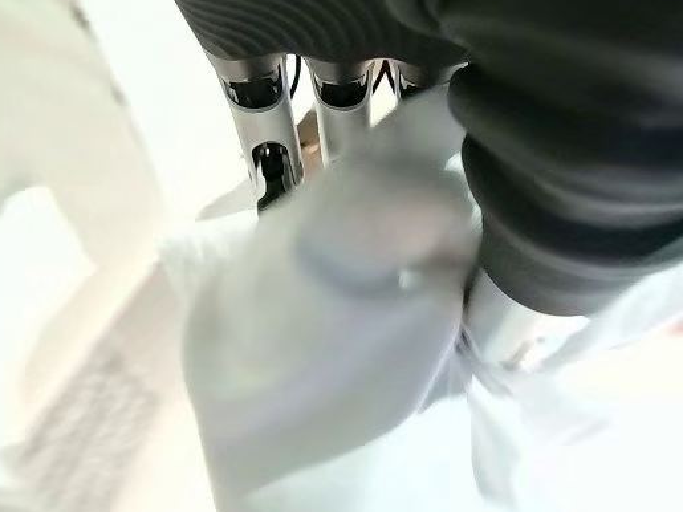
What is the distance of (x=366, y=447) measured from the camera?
0.11 metres

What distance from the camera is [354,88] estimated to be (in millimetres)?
105

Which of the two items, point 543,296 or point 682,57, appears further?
point 543,296

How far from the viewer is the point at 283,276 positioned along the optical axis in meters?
0.10

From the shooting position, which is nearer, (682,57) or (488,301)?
(682,57)

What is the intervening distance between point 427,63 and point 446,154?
2.1cm

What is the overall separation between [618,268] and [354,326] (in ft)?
0.18

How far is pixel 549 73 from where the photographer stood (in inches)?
1.83

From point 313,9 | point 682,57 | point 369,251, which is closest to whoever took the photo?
point 682,57

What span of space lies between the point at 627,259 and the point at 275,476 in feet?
0.34

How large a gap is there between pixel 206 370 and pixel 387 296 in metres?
0.06

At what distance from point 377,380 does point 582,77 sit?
0.08 meters

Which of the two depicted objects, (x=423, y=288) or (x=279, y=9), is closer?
(x=279, y=9)

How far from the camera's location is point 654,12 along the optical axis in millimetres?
36

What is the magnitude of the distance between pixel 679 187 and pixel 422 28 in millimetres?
38

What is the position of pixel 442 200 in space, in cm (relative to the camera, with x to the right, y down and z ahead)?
(2.3, -1.2, 9.2)

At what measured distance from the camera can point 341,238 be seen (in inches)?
3.65

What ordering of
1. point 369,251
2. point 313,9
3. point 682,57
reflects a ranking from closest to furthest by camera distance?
point 682,57 < point 313,9 < point 369,251

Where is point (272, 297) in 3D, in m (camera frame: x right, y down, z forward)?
(-0.017, 0.010, 0.102)

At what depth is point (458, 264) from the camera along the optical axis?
0.317ft

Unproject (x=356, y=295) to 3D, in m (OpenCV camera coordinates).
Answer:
(0.003, 0.009, 0.095)

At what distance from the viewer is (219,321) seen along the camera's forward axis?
0.11 meters

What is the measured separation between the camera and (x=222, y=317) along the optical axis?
11.1 centimetres
